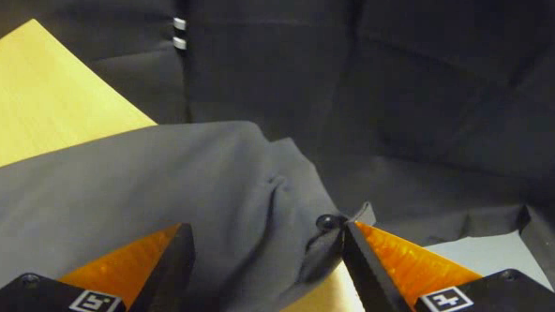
Input: Find the depth of pixel 448,2.
A: 0.249m B: 0.360m
Output: B: 0.360m
Input: how far is it pixel 135,223 to pixel 383,86
A: 0.959m B: 0.491m
Output: B: 0.491m
Input: Out of pixel 135,223 and pixel 184,32, which is closer in?
A: pixel 135,223 B: pixel 184,32
Output: A: pixel 135,223
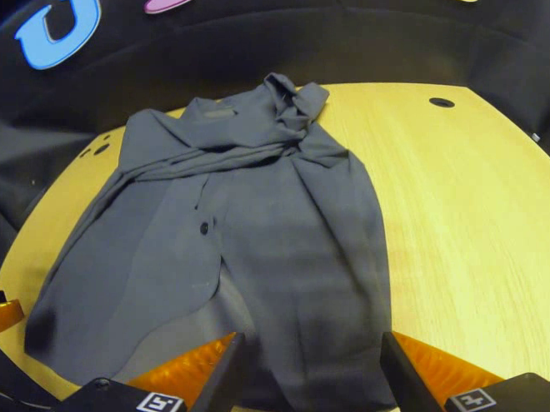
Input: Find the depth of pixel 434,95.
A: 0.486m B: 0.246m C: 0.346m
Output: A: 0.486m
Input: how far is it pixel 225,199 to pixel 358,201
A: 0.507m B: 0.902m C: 0.285m D: 0.160m
Output: D: 0.160m
Input: Out of pixel 131,154 and pixel 358,201, which is closer in?
A: pixel 358,201 B: pixel 131,154
Output: A: pixel 358,201
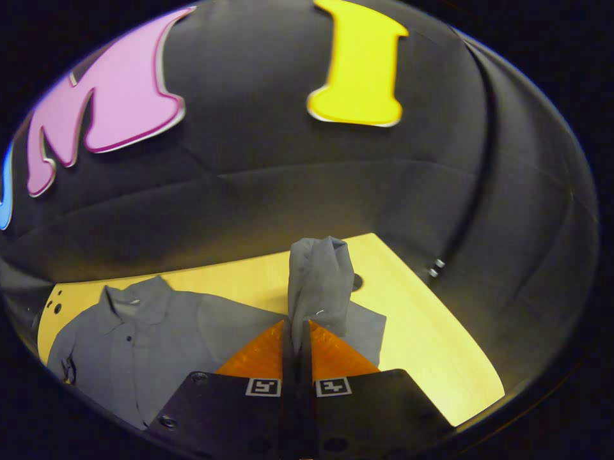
Input: Find the depth of pixel 209,285.
A: 0.831m B: 0.387m
Output: B: 0.387m
Input: how far is it pixel 268,272 to pixel 176,99
A: 0.411m B: 0.718m
Output: A: 0.411m
Input: Out of pixel 327,83 and pixel 253,245, which is closer in?
A: pixel 253,245 B: pixel 327,83
Output: B: pixel 327,83
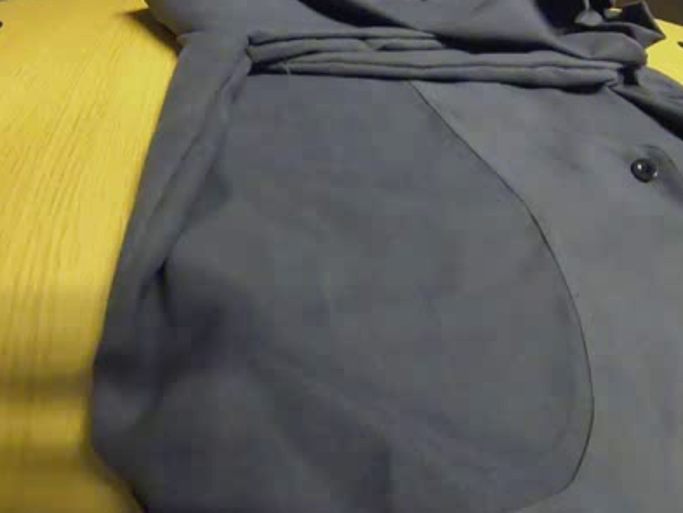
Input: Find the depth of pixel 605,112.
A: 0.359m B: 0.574m
Output: A: 0.359m
Input: how far is it pixel 127,315 to pixel 457,218
A: 0.305m B: 0.148m
Output: B: 0.148m
Input: Out of pixel 306,185 and pixel 127,315, which is closer in?
A: pixel 306,185 B: pixel 127,315
Output: B: pixel 127,315
